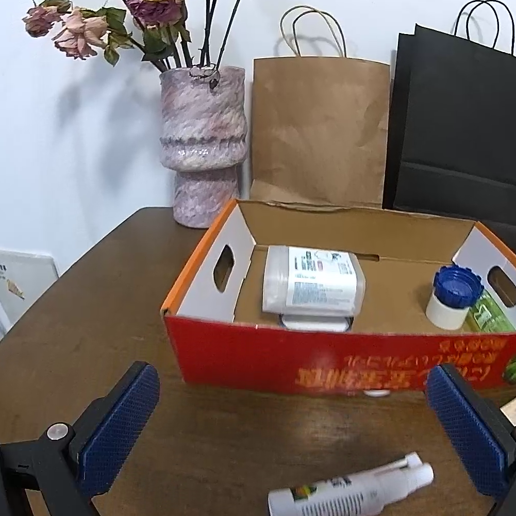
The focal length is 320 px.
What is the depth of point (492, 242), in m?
0.334
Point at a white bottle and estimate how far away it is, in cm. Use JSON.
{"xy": [350, 498], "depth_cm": 13.1}
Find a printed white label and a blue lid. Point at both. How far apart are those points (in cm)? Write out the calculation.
Printed white label: at (321, 277), depth ≈ 25.4 cm
Blue lid: at (459, 286), depth ≈ 28.6 cm
Gap in the image plane ≈ 14.3 cm
Depth gap = 28.6 − 25.4 = 3.2 cm
Total distance = √(gap in the image plane² + depth gap²) = √(14.3² + 3.2²) = 14.7 cm
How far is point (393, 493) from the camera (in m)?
0.137
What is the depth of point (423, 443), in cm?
18.6
